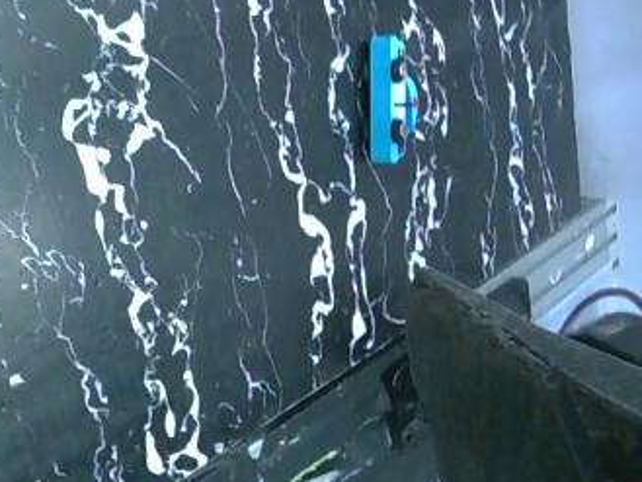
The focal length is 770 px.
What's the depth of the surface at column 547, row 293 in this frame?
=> 74.4 centimeters.
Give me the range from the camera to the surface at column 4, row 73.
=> 31.6 centimeters.
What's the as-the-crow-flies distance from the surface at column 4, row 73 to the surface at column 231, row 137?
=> 14.1 centimeters.
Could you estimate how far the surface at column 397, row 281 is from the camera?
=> 56.2 centimeters.
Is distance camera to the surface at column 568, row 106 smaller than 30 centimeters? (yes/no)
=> No.
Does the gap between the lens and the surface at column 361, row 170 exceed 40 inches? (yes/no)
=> No.
